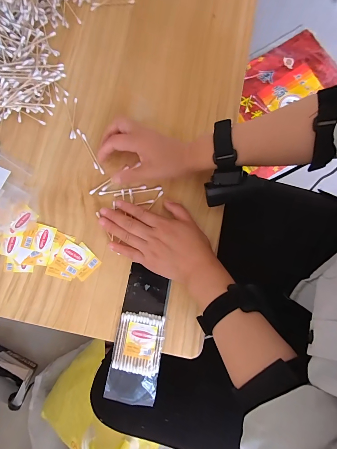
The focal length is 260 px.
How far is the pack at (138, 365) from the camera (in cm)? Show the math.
Opposite edges: (146, 312), (127, 404)
Physical span: about 12.5 cm
Span in the image = sqrt((146 - 127)^2 + (404 - 312)^2) = 94 px
Distance = focal length * physical span / span in the image = 260 * 12.5 / 94 = 34.6 cm
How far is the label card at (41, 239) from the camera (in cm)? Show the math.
Opposite edges: (24, 232), (53, 241)
Physical span: about 4.3 cm
Span in the image = sqrt((53 - 24)^2 + (241 - 232)^2) = 30 px
Distance = focal length * physical span / span in the image = 260 * 4.3 / 30 = 37.3 cm
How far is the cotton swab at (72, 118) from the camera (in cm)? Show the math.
Opposite edges: (73, 97), (73, 139)
Physical span: about 6.5 cm
Span in the image = 139 - 97 = 42 px
Distance = focal length * physical span / span in the image = 260 * 6.5 / 42 = 40.2 cm
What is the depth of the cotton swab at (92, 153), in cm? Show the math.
Opposite edges: (81, 133), (102, 175)
Physical span: about 7.1 cm
Span in the image = sqrt((102 - 81)^2 + (175 - 133)^2) = 47 px
Distance = focal length * physical span / span in the image = 260 * 7.1 / 47 = 39.3 cm
